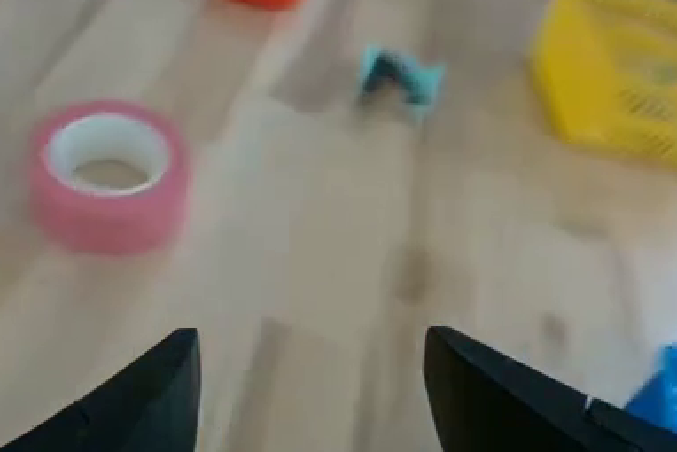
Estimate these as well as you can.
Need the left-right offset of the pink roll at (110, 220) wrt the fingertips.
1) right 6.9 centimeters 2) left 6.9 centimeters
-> 2
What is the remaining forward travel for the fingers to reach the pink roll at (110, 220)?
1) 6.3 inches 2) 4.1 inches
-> 2
